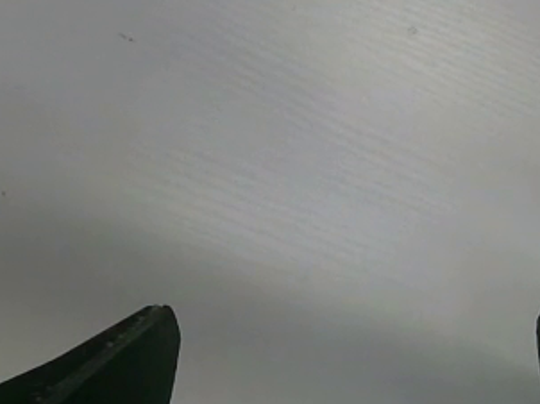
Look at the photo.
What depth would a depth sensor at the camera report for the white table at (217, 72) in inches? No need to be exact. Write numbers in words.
twelve inches
